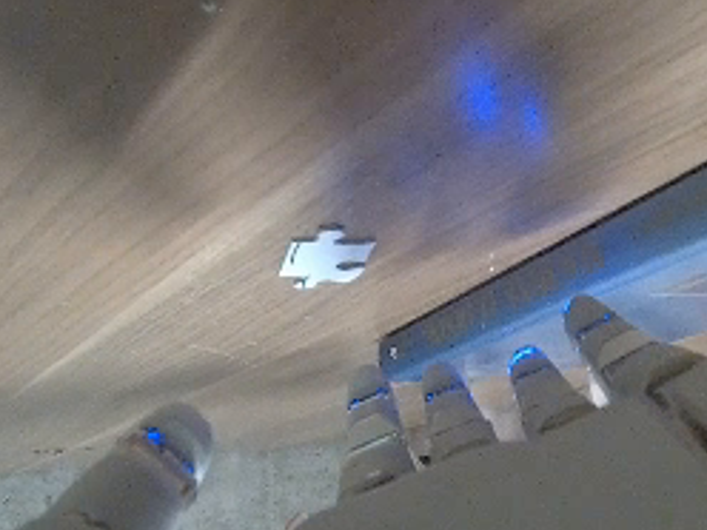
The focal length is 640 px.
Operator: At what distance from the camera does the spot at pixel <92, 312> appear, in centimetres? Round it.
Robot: 29cm
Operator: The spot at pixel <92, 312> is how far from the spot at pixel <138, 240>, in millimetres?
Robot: 89mm
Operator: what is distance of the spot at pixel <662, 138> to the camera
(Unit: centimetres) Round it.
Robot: 17cm
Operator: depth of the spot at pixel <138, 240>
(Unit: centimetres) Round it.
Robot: 22cm
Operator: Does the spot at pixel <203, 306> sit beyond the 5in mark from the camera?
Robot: yes
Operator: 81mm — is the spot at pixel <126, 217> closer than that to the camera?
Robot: no
